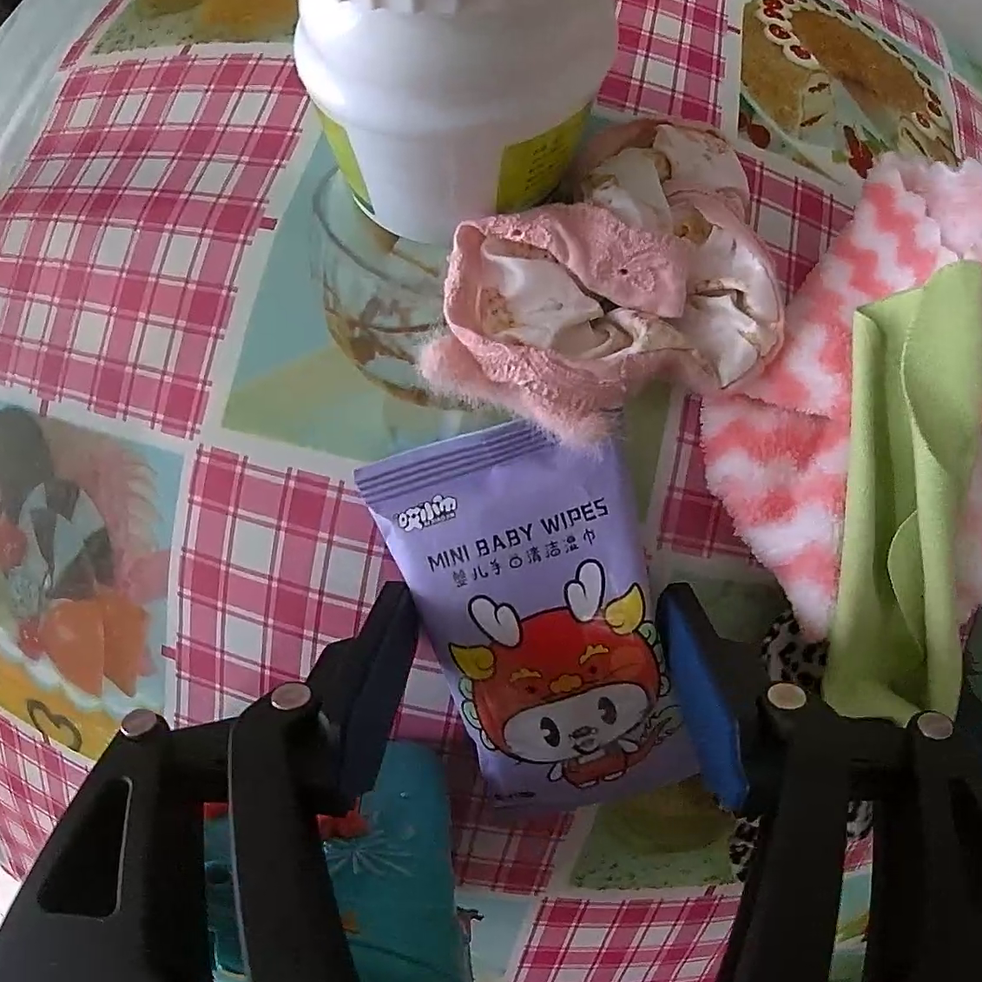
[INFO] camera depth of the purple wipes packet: 0.110m.
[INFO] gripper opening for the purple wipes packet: 0.048m.
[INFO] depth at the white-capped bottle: 0.053m.
